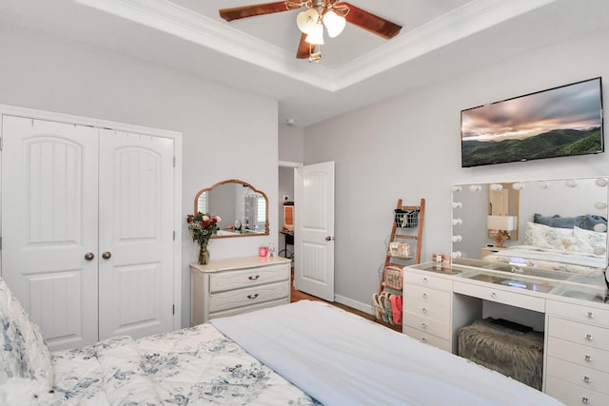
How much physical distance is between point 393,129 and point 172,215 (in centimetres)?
255

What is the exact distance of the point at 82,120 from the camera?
2.49 meters

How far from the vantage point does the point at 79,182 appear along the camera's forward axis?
2.47m

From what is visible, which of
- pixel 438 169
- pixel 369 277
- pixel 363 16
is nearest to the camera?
pixel 363 16

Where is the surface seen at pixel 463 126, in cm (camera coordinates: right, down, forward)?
(149, -71, 296)

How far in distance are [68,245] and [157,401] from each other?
6.40ft

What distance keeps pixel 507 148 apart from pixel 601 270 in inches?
43.5

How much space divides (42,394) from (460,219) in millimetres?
3118

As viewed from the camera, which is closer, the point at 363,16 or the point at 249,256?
the point at 363,16

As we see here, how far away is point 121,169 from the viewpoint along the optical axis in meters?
2.64

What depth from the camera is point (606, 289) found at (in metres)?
2.13

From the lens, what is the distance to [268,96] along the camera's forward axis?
11.8ft

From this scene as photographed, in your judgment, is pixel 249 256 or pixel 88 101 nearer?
pixel 88 101

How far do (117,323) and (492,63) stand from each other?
394cm

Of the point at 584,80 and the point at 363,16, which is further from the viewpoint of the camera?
the point at 584,80

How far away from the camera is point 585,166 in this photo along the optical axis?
2.35 metres

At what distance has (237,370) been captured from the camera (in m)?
1.34

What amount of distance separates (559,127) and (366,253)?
7.45 feet

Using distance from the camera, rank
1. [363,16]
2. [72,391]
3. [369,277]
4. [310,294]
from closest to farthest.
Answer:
[72,391] → [363,16] → [369,277] → [310,294]

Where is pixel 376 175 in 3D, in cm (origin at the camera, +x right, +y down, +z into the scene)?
(88, -34, 384)

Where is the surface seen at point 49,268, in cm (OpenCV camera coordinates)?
(-191, 49, 237)

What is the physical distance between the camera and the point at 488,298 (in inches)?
93.4

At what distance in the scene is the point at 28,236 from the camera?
2.30 meters
